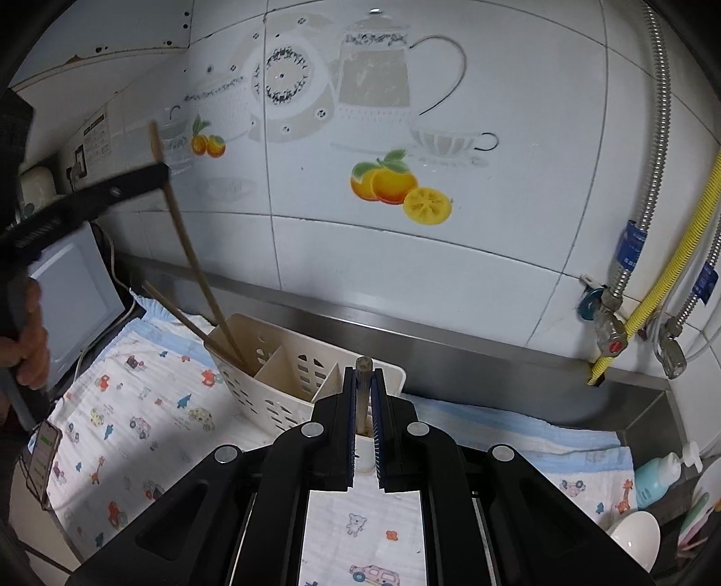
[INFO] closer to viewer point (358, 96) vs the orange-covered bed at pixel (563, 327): No orange-covered bed in view.
[INFO] depth difference (point (321, 214) farther than point (463, 488)): 23.4 centimeters.
[INFO] the holder at pixel (288, 383) depth (from camera): 30.2 centimeters.
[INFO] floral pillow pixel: Not in the image.
[INFO] camera depth of the cloth at pixel (135, 418): 29.7 centimeters.
